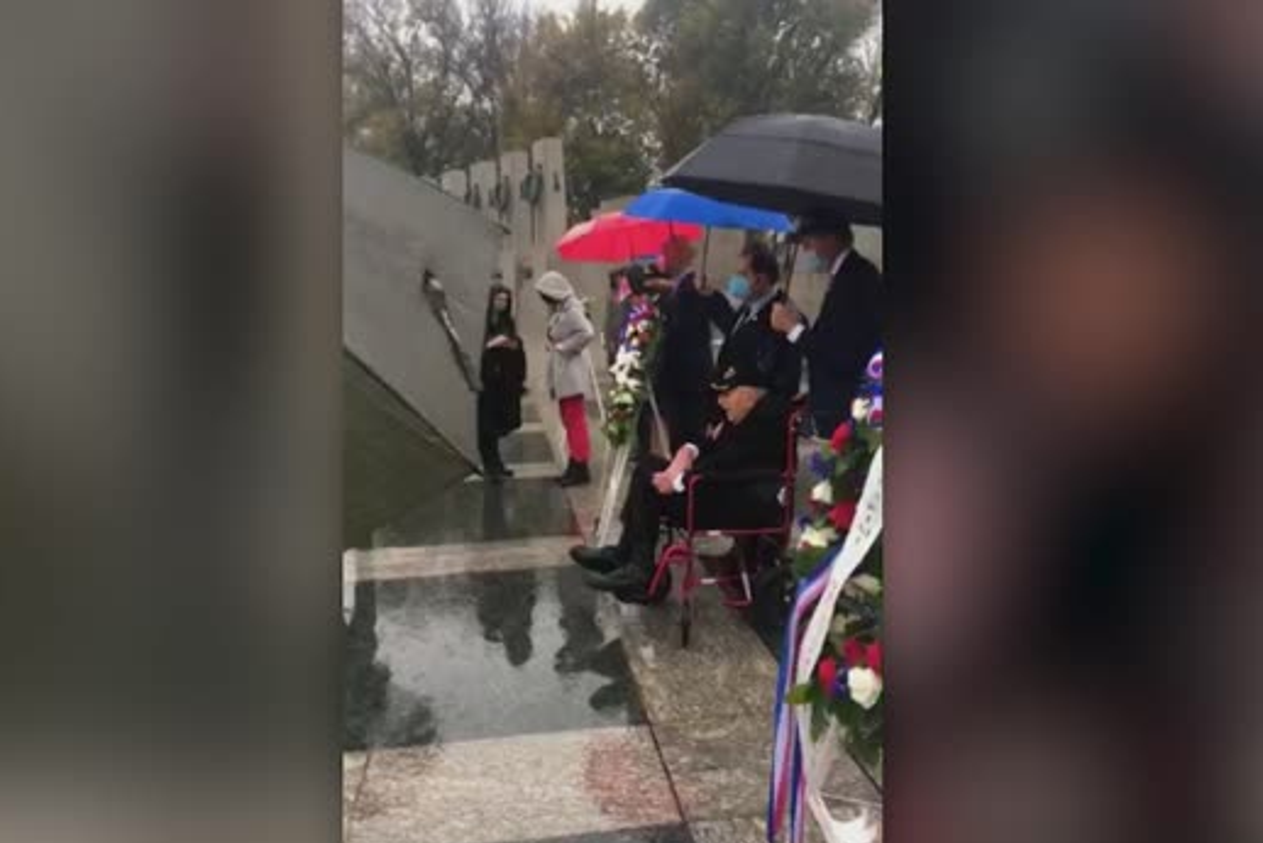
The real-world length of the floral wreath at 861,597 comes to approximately 93 cm.
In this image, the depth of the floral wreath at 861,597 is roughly 389 cm.
